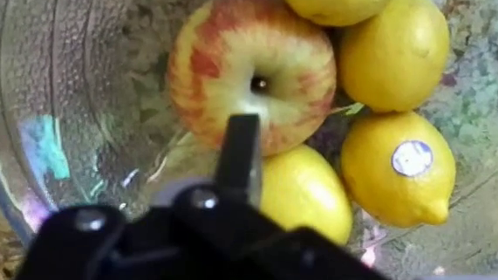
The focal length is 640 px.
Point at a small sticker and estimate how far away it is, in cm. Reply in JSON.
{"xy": [411, 158], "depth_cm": 31.9}
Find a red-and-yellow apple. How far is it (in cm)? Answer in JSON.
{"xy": [249, 64], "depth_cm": 29.0}
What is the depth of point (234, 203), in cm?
11.5
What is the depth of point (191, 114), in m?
0.294
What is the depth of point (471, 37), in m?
0.368
